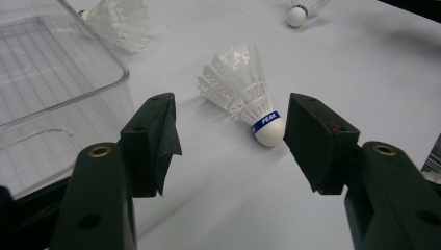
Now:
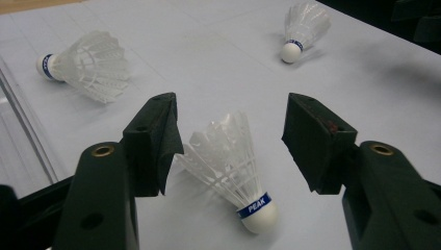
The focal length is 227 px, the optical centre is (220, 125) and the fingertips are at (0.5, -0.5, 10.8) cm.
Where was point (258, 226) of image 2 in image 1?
[269, 138]
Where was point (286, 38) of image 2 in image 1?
[292, 4]
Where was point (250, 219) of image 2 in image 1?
[262, 131]
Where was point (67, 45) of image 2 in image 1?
[96, 1]
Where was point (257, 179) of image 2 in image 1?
[268, 100]
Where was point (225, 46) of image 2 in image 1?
[235, 13]
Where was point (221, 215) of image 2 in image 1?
[237, 135]
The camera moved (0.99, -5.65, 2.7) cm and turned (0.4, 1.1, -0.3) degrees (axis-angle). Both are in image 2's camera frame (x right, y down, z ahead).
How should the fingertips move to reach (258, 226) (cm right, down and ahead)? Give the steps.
Same point in image 1: (269, 138)
Lens distortion: small
Without the rotation = (269, 138) rotated by (-0.4, -1.1, 0.3) degrees = (264, 140)
Shift in y = 140 - 226 = -86 px
Pixels from centre = 140 - 125 = 15 px
Depth = (focal length · move down - pixels from centre · move ahead) / shift = (227 · (-5.65) - 15 · 2.7) / (-86) = (-1282.55 - 40.5) / (-86) = -1323.05 / (-86) = 15.4 cm
Right of the camera = (x - centre x) · depth / focal length = (258 - 220) · 15.4 / 227 = 2.6 cm
Down from the camera = (y - centre y) · depth / focal length = (226 - 125) · 15.4 / 227 = 6.9 cm
Offset = (right, down, depth) - fingertips = (2.6, 6.9, 15.4) - (0.5, -0.5, 10.8) = (2.1, 7.4, 4.6) cm
Between the fingers? no
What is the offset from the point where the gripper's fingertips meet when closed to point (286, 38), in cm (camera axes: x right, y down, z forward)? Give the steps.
Same point in image 1: (292, 4)
Lens distortion: small
Without the rotation = (292, 4) rotated by (-0.4, -1.1, 0.3) degrees = (288, 7)
Shift in y = 7 - 38 = -31 px
Pixels from centre = 7 - 125 = -118 px
Depth = (focal length · move down - pixels from centre · move ahead) / shift = (227 · (-5.65) - (-118) · 2.7) / (-31) = (-1282.55 - (-318.6)) / (-31) = -963.95 / (-31) = 31.1 cm
Right of the camera = (x - centre x) · depth / focal length = (286 - 220) · 31.1 / 227 = 9.0 cm
Down from the camera = (y - centre y) · depth / focal length = (38 - 125) · 31.1 / 227 = -11.9 cm
Offset = (right, down, depth) - fingertips = (9.0, -11.9, 31.1) - (0.5, -0.5, 10.8) = (8.5, -11.4, 20.3) cm
Between the fingers? no
